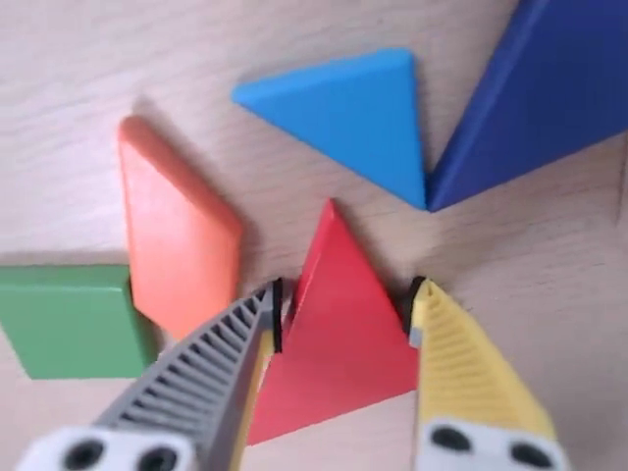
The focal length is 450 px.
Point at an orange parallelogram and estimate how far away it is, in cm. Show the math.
Position in the image: (178, 236)
Endpoints: (125, 230), (241, 220)
Span in the image = sqrt((241 - 125)^2 + (230 - 220)^2) = 116 px
Real span ≈ 2.5 cm
Distance from the camera = focal length * real span / span in the image = 450 * 2.5 / 116 = 9.7 cm
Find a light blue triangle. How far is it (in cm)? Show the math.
Position in the image: (348, 112)
Endpoints: (325, 154), (385, 49)
Span in the image = sqrt((385 - 325)^2 + (154 - 49)^2) = 121 px
Real span ≈ 2.2 cm
Distance from the camera = focal length * real span / span in the image = 450 * 2.2 / 121 = 8.2 cm
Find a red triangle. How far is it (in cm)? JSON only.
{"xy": [339, 354], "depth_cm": 12.5}
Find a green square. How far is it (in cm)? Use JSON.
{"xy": [64, 318], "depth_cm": 11.1}
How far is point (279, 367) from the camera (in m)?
0.127
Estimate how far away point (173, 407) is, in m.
0.080
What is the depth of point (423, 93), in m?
0.089
